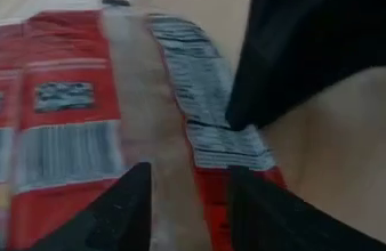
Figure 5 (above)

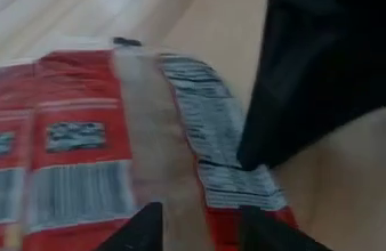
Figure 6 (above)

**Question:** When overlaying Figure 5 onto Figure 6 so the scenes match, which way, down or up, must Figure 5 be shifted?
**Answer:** down

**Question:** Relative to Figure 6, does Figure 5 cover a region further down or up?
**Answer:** down

